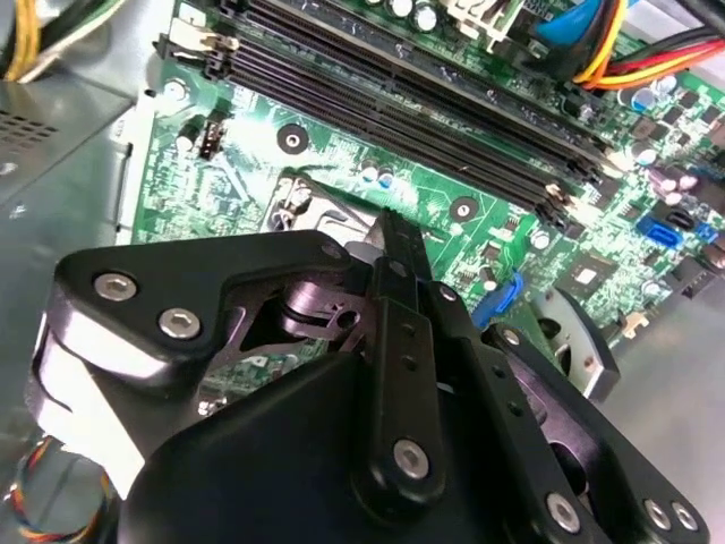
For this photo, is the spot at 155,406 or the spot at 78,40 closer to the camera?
The spot at 155,406
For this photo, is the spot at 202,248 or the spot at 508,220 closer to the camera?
The spot at 202,248
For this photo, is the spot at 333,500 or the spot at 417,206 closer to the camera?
The spot at 333,500
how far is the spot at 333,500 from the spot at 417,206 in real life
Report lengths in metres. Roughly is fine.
0.14 m
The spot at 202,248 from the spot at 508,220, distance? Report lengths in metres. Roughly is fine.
0.14 m
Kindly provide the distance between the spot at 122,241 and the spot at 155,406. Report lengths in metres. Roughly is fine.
0.16 m
